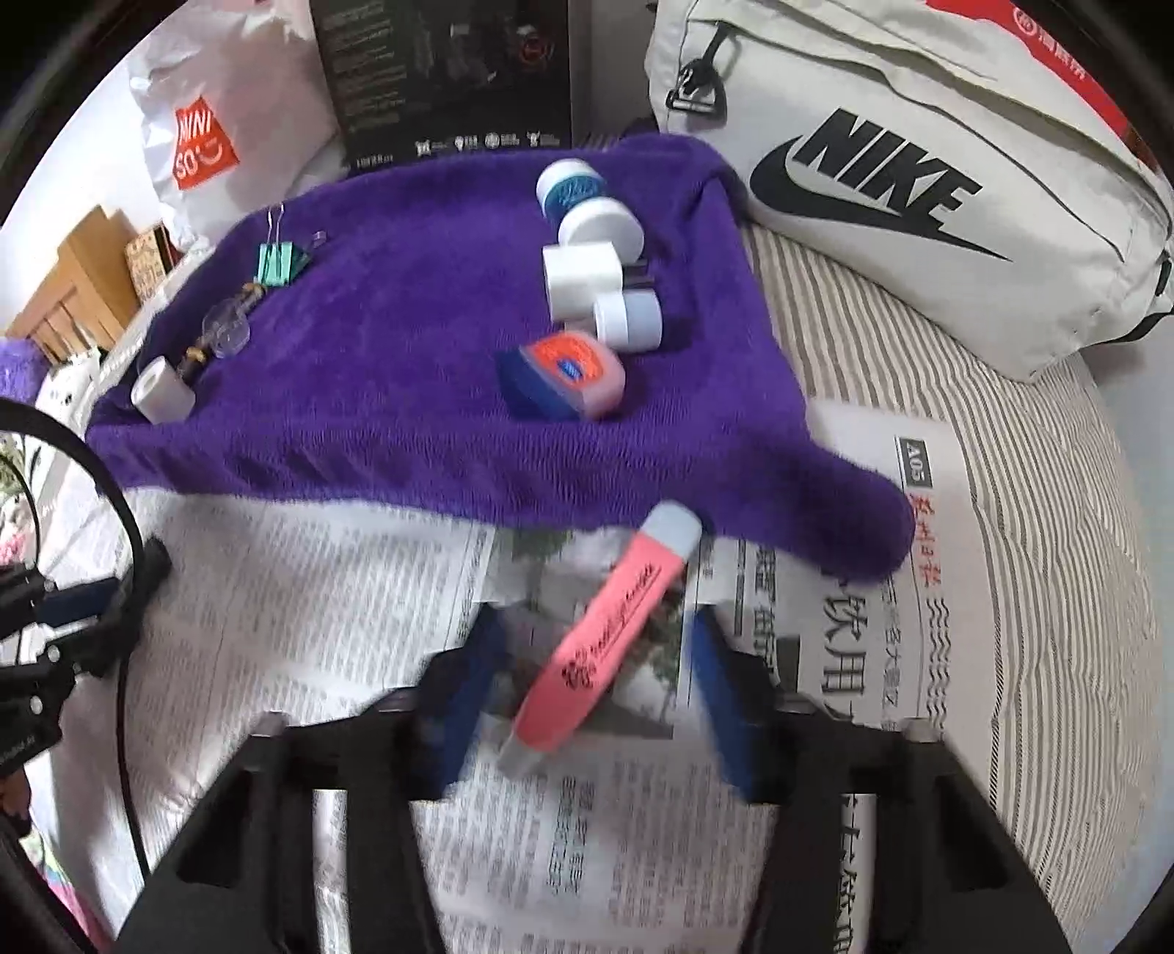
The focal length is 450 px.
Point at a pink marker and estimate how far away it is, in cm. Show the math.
Position in the image: (585, 664)
Edges: (574, 626), (622, 660)
Span in pixels = sqrt((622 - 574)^2 + (660 - 626)^2) = 59 px
Real span ≈ 1.5 cm
Depth = focal length * real span / span in pixels = 450 * 1.5 / 59 = 11.4 cm
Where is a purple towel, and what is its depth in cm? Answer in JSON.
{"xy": [365, 385], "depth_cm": 16.2}
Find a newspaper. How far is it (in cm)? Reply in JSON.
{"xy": [303, 610], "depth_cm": 12.5}
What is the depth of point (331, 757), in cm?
6.1
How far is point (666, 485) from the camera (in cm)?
11.6
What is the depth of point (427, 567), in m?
0.134
